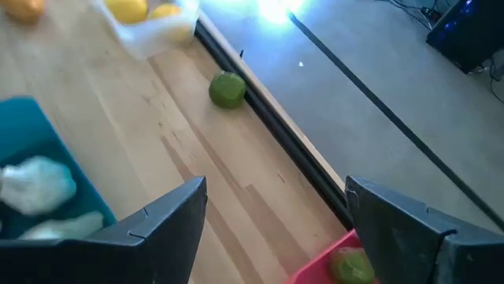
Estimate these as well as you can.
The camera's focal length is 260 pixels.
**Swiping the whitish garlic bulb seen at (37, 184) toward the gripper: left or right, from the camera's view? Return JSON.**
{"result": "right"}

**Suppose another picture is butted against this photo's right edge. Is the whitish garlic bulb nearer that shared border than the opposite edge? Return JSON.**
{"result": "no"}

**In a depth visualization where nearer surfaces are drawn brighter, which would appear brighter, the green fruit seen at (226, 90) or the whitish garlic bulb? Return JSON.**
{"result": "the whitish garlic bulb"}

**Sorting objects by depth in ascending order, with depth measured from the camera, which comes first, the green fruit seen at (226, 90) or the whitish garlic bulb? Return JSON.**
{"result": "the whitish garlic bulb"}

